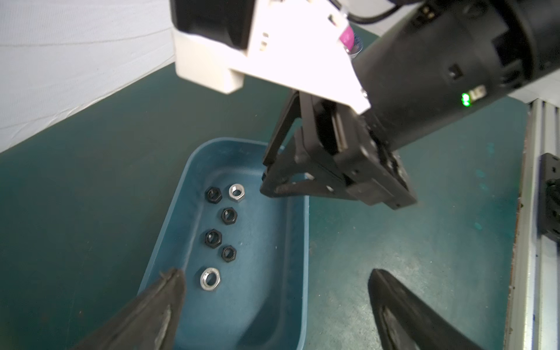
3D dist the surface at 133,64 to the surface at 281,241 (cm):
48.9
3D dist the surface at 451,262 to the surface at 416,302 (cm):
36.2
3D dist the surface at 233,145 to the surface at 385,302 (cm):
25.6
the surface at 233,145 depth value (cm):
29.7
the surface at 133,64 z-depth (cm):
44.4
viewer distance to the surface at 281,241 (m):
0.293
